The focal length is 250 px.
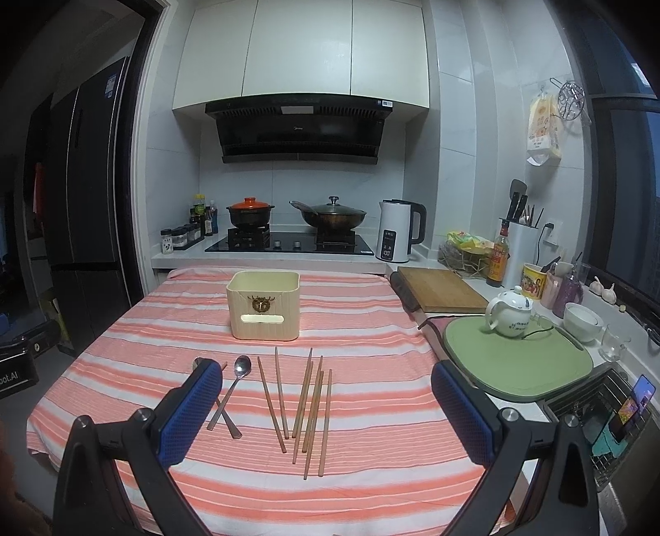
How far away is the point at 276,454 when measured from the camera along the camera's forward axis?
292 millimetres

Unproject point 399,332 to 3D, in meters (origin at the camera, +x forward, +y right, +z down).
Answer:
(0.587, 0.178, 0.116)

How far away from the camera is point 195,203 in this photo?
51.41 inches

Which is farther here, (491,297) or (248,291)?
(491,297)

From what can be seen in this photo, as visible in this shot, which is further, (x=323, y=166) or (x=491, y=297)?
(x=323, y=166)

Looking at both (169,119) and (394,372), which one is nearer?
(394,372)

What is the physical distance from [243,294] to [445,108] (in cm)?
108.3

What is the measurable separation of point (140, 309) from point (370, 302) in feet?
2.363

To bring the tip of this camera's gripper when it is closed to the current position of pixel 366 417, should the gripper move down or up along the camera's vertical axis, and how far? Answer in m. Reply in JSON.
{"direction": "down", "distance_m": 0.178}

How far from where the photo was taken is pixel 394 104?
944mm

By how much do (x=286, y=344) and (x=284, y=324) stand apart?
0.156ft

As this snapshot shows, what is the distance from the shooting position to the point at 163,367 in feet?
1.410

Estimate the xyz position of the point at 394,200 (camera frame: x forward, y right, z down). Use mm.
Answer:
(929, 271, -332)

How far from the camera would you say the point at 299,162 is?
4.420ft

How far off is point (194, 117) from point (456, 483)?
1750 millimetres

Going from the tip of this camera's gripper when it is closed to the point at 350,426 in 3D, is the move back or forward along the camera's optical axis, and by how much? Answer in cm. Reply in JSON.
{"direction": "forward", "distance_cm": 22.1}

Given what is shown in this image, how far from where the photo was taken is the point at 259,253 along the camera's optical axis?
1014mm

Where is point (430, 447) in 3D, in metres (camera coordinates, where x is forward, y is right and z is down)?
(0.299, 0.157, 0.243)

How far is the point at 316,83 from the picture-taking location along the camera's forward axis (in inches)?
34.09

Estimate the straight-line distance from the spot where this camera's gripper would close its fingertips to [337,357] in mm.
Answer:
405

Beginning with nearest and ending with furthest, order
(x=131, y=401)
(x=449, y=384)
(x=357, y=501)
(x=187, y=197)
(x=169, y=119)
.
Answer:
1. (x=449, y=384)
2. (x=357, y=501)
3. (x=131, y=401)
4. (x=169, y=119)
5. (x=187, y=197)

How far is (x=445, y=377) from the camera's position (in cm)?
9.6

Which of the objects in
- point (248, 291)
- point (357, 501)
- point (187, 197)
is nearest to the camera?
point (357, 501)

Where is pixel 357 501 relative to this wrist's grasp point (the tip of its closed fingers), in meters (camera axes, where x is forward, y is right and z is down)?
(0.096, 0.037, 0.229)

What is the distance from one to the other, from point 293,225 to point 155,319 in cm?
104.3

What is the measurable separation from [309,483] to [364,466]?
0.255 feet

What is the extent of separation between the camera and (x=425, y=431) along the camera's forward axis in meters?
0.328
